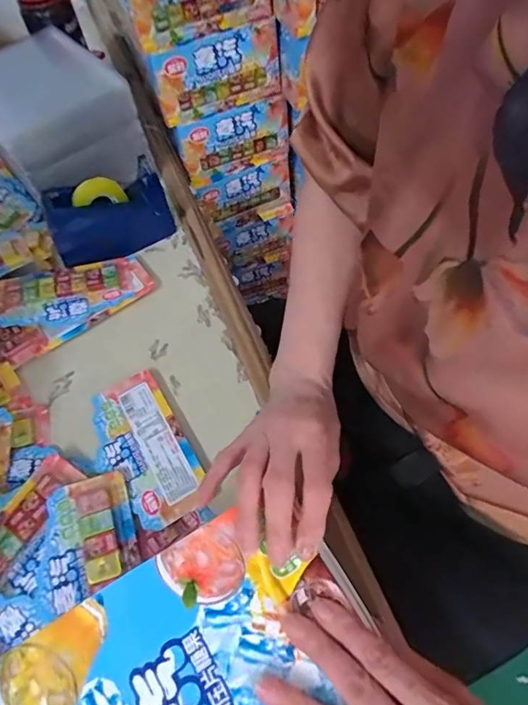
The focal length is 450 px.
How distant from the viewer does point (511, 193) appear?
0.18 metres

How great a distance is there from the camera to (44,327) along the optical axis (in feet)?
1.57

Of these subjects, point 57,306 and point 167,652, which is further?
point 57,306

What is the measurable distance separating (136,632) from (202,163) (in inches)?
21.46

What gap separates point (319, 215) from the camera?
372 millimetres

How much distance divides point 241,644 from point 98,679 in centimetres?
7.7

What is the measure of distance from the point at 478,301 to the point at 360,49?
186 millimetres

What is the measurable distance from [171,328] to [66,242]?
15.3cm

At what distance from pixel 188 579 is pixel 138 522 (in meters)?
0.13

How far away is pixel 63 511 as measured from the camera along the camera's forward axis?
379 millimetres

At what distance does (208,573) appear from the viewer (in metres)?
0.28

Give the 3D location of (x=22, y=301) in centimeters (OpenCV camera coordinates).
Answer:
(-25.9, -5.5, 48.2)

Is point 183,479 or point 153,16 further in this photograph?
point 153,16

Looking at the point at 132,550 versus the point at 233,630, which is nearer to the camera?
the point at 233,630

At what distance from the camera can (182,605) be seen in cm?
26.4

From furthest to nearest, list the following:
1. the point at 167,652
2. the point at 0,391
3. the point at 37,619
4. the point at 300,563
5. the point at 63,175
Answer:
1. the point at 63,175
2. the point at 0,391
3. the point at 37,619
4. the point at 300,563
5. the point at 167,652

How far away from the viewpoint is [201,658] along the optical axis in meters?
0.25

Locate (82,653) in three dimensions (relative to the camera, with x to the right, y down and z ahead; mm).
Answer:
(-98, 162, 246)

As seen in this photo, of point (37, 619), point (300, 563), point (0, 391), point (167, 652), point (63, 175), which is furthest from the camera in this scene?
point (63, 175)

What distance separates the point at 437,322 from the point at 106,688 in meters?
0.26

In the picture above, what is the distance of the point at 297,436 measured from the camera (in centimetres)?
30.5

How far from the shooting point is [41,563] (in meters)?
0.37

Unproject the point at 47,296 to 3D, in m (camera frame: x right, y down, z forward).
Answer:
(-0.234, -0.060, 0.485)
